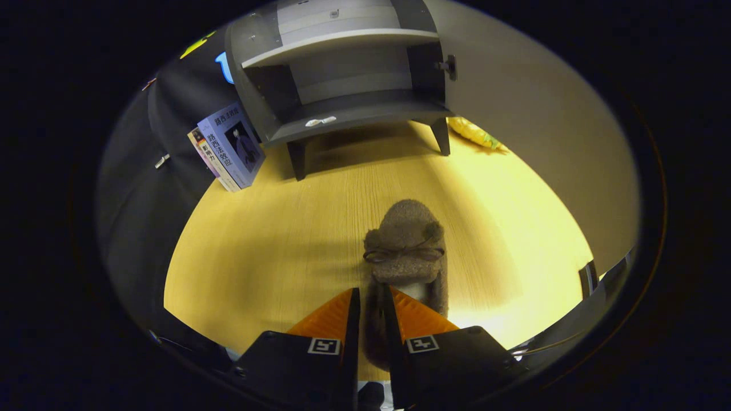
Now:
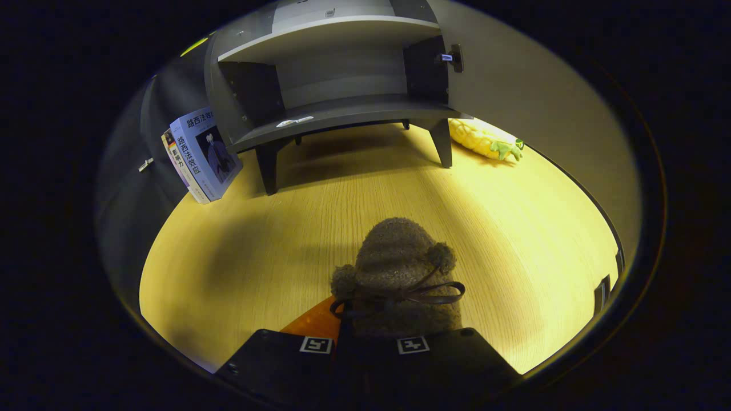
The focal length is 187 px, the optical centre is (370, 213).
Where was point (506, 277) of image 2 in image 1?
[488, 243]
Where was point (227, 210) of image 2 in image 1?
[260, 196]
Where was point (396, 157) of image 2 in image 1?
[403, 146]
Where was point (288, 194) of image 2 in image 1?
[314, 179]
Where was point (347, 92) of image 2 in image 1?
[358, 88]
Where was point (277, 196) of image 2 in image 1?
[306, 181]
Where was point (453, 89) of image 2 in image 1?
[449, 93]
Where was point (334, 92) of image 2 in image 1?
[346, 88]
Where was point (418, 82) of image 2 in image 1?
[422, 79]
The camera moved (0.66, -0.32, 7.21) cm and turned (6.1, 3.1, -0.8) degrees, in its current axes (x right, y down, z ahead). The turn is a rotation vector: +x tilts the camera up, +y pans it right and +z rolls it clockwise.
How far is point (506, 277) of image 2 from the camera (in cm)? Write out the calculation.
Same point in image 1: (488, 243)
Lens distortion: too large to triangulate
Estimated depth ~ 14.7 cm
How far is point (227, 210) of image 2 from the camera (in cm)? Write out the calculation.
Same point in image 1: (260, 196)
Lens distortion: too large to triangulate
Estimated depth ~ 27.8 cm
